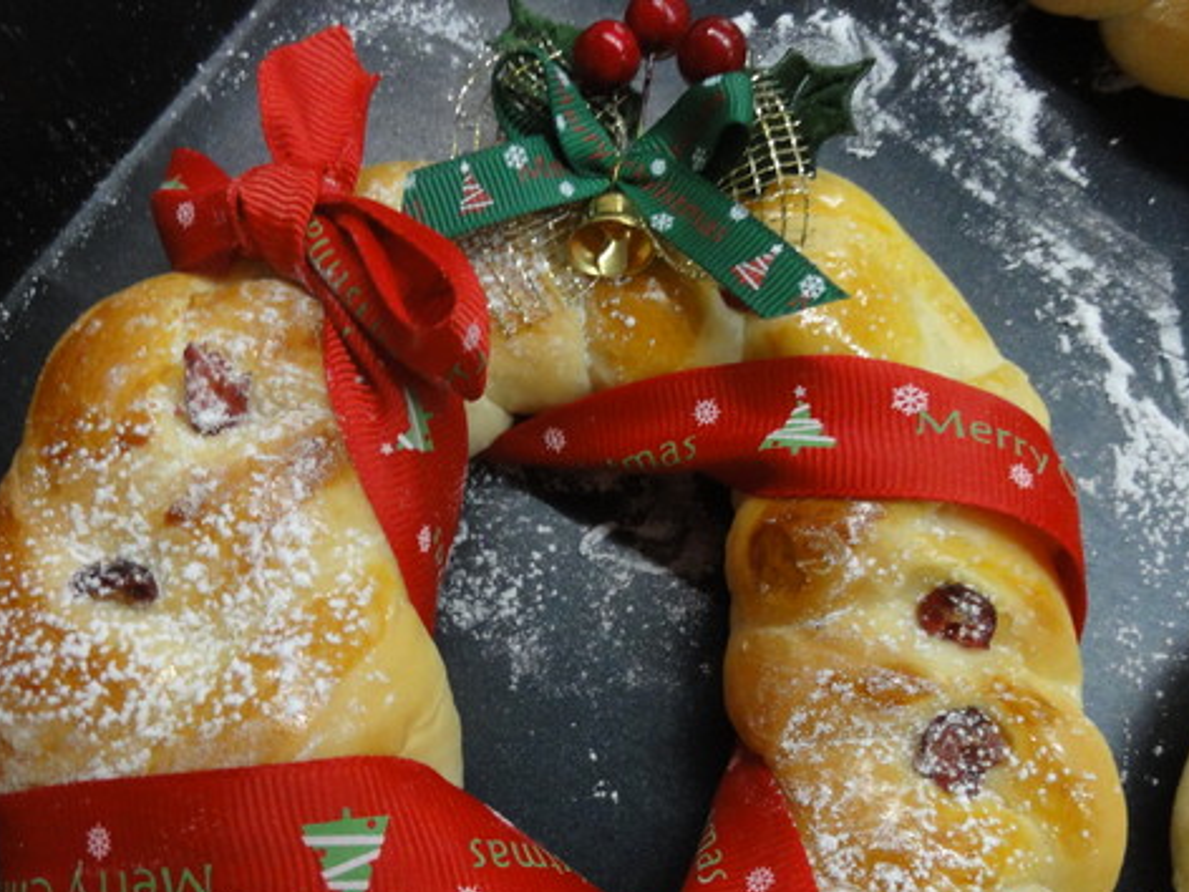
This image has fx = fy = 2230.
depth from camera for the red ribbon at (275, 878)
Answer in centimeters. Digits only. 28.0
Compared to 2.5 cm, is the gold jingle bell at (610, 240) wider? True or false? false
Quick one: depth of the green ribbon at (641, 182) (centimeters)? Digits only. 31.7
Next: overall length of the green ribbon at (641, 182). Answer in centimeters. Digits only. 6.2
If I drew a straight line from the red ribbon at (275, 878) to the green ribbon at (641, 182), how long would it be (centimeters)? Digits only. 11.1
